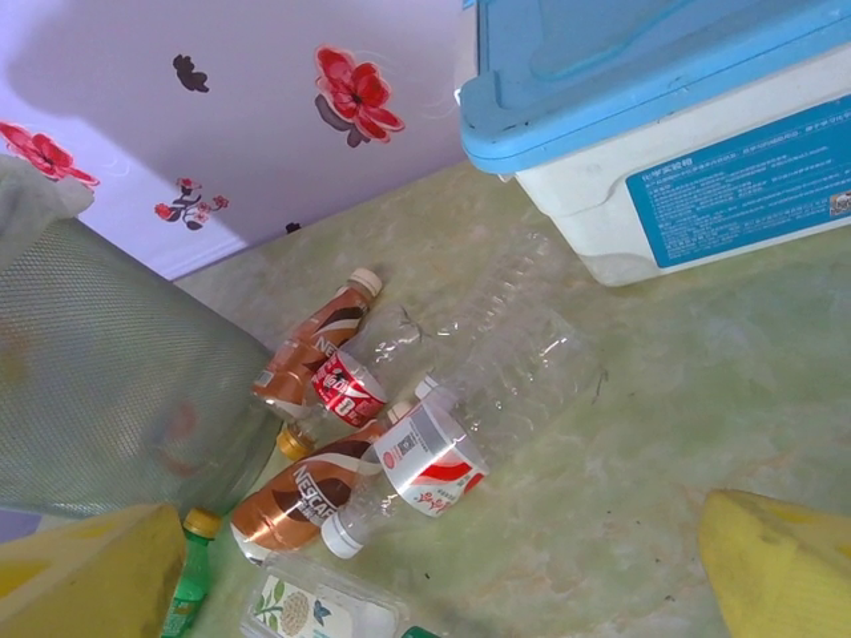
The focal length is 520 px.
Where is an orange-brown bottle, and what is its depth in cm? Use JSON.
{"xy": [279, 386], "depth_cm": 45.6}
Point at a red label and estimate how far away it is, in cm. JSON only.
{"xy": [343, 395], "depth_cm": 41.6}
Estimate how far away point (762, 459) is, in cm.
28.8
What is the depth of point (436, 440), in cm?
33.7
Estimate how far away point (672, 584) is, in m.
0.281
